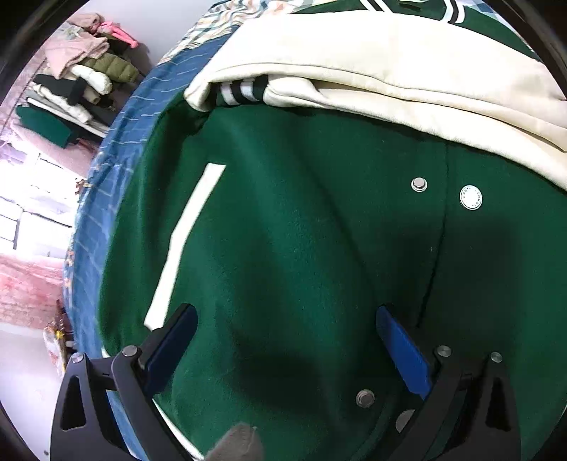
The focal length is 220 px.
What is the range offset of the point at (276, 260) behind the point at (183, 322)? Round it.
1 inch.
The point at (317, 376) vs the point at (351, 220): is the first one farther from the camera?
No.
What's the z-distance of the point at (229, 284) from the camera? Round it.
5 inches.
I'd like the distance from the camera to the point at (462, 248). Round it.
3 inches.
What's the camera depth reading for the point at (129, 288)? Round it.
6 inches.
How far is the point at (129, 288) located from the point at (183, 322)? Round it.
5 inches.
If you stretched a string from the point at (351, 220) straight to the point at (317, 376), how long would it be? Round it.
3 inches.
